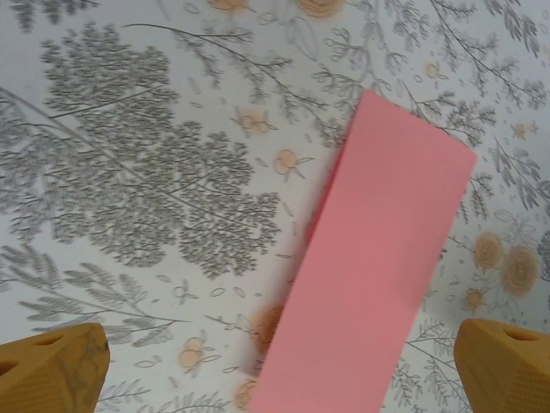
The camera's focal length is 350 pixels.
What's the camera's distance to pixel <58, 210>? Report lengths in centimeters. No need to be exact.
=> 16
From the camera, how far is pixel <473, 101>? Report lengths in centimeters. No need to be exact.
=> 25
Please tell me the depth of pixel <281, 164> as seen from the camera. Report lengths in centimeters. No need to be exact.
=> 20
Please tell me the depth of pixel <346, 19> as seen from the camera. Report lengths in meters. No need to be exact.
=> 0.21
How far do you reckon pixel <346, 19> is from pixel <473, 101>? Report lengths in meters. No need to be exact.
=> 0.11
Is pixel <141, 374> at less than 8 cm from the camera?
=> No.
